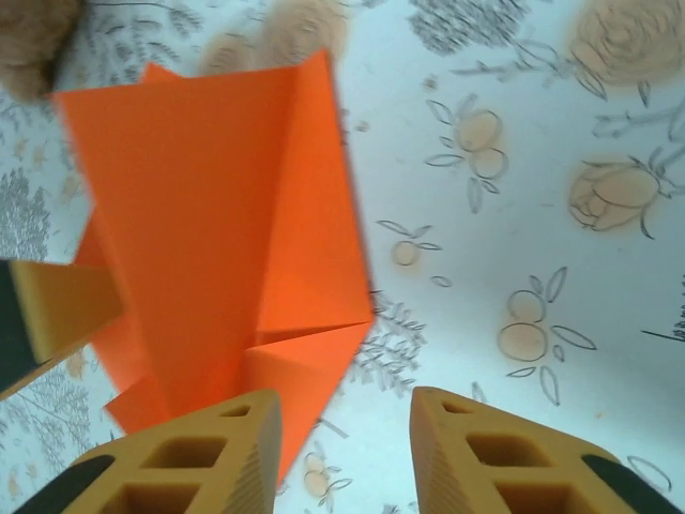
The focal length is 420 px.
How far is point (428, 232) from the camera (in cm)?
13.1
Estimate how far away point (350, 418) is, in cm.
14.9
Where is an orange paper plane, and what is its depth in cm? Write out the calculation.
Location: (222, 227)
Endpoints: (119, 289), (360, 247)
Size in the image = √((360 − 119)² + (289 − 247)²) = 245 px
Physical size ≈ 7.8 cm
Distance = focal length × physical size / size in the image = 420 × 7.8 / 245 = 13.4 cm
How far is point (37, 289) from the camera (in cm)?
13.8
